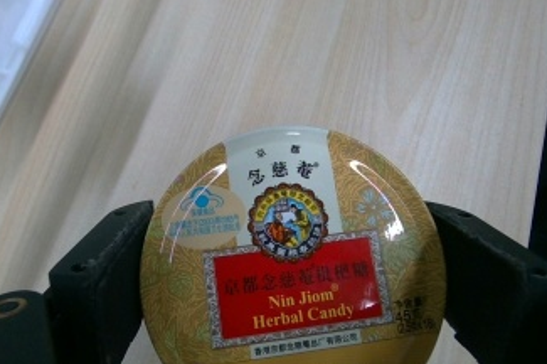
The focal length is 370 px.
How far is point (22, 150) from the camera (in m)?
0.16
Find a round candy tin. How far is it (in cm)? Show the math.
Position in the image: (292, 275)
Edges: (142, 264), (443, 264)
Apparent size = 443 − 142 = 301 px
True size ≈ 6.6 cm
Depth = focal length × true size ÷ apparent size = 370 × 6.6 ÷ 301 = 8.1 cm
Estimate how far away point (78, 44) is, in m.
0.17
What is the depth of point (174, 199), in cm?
8.1
